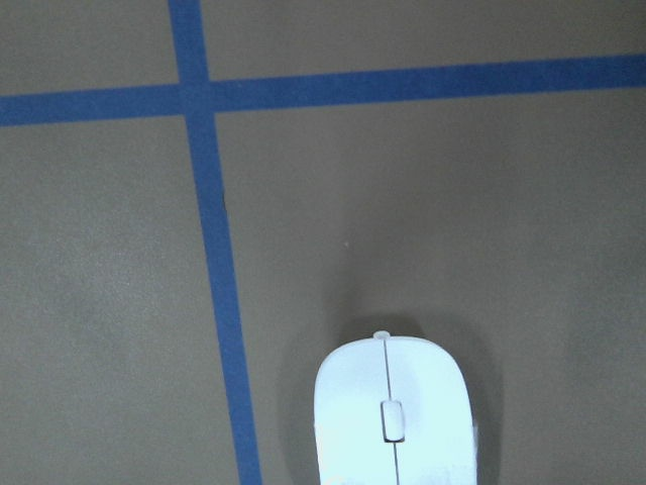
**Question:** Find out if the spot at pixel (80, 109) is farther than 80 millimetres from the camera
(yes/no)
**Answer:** yes

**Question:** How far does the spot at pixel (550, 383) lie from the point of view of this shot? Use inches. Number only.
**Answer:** 7.5

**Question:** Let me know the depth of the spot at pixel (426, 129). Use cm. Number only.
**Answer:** 16.2

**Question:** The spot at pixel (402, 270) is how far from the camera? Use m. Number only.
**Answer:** 0.178

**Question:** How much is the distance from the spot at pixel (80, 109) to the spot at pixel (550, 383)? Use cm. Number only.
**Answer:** 20.7

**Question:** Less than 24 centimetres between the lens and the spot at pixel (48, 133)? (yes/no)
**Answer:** yes

